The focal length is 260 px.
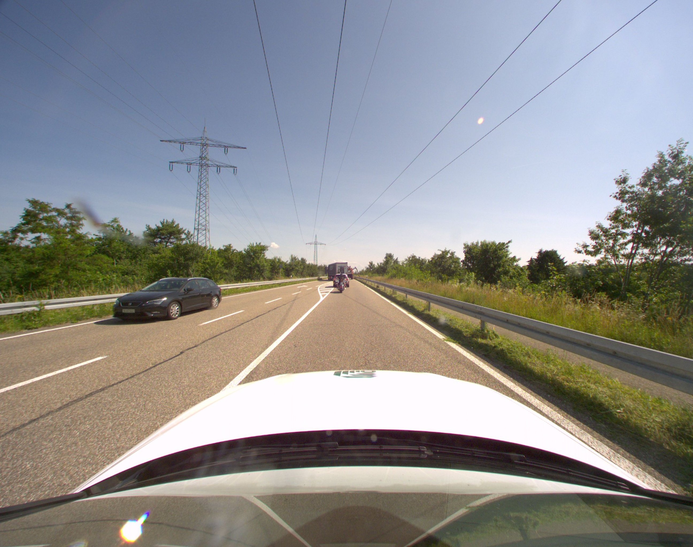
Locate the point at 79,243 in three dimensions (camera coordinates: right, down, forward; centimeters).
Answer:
(-1614, -166, 1542)

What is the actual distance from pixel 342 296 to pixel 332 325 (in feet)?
33.1

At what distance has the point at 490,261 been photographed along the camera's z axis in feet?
89.8

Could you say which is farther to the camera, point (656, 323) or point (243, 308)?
point (243, 308)

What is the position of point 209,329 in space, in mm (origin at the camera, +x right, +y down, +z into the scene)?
(-3996, 1588, 7295)

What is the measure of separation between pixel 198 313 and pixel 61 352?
5027 millimetres

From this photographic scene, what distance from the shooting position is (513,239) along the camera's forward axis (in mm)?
27318

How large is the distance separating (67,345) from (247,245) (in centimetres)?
3383

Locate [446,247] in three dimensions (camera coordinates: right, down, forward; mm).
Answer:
(15817, -3999, 43282)

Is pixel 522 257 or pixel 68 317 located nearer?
pixel 68 317

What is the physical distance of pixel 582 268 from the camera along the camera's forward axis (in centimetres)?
1104

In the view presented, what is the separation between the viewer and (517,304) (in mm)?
10337

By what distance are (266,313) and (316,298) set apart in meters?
6.33

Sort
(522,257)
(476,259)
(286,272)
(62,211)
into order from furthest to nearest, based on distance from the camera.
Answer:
(286,272)
(476,259)
(522,257)
(62,211)

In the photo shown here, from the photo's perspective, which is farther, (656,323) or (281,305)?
(281,305)

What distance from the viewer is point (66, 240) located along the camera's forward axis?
14106 millimetres

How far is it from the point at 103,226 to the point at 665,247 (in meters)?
33.0

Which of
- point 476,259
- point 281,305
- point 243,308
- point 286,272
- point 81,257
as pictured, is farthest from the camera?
point 286,272

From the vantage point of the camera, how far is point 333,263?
61.5 metres

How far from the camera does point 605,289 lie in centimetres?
1101

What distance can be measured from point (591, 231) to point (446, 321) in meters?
16.0

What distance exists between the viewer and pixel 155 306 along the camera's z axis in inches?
359

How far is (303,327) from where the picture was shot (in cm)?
734
